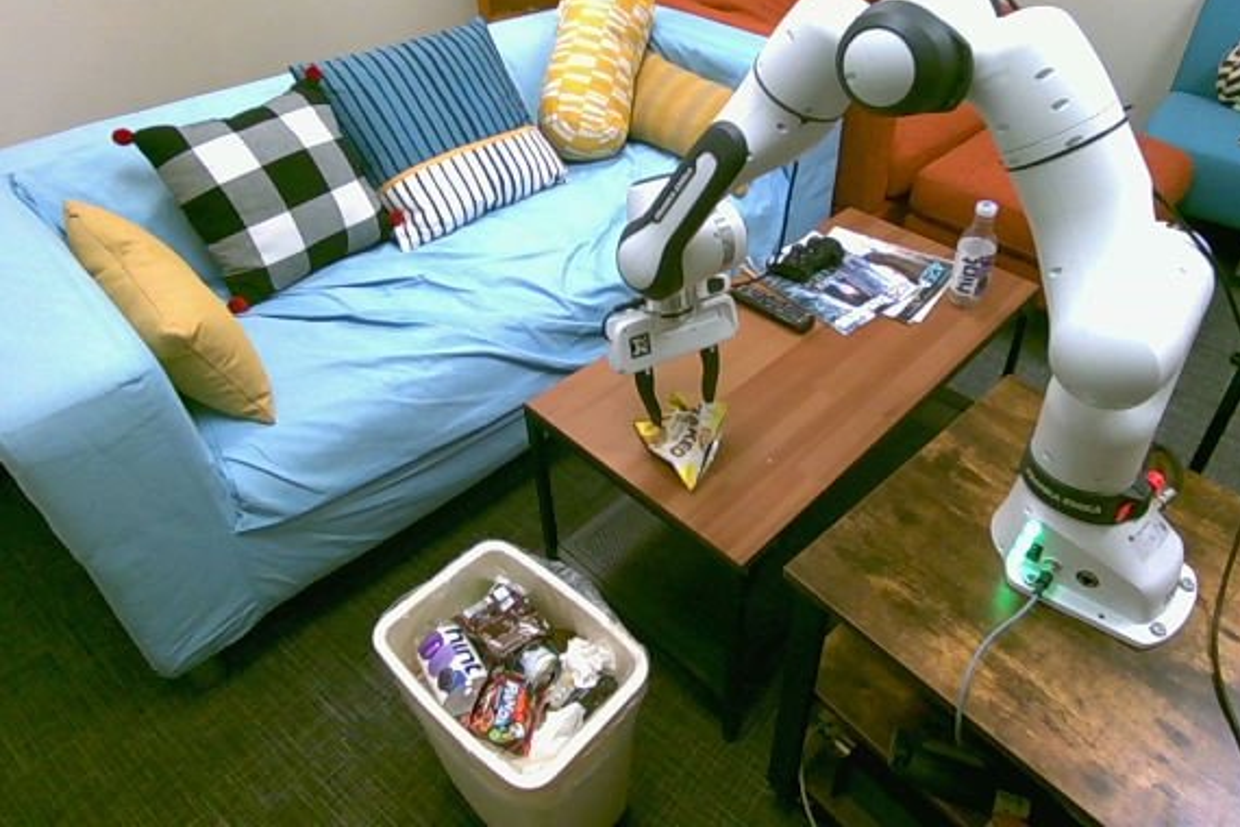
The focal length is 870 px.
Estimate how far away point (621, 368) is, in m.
1.171
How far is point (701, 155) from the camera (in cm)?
94.9
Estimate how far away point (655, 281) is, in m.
1.026
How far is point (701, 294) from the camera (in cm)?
119.2
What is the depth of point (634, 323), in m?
1.167
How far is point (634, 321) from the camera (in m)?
1.167
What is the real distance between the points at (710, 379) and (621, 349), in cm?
16.4
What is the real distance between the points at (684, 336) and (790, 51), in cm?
46.6
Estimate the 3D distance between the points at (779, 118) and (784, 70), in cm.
5.1
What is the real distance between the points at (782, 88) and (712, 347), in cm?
46.3
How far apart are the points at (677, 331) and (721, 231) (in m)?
0.192
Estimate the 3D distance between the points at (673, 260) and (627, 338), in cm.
19.6
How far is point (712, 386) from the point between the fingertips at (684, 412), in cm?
5.6
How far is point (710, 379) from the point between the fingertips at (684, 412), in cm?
6.1
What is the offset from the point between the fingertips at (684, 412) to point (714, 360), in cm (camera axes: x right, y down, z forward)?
4.4, -7.7, -0.4
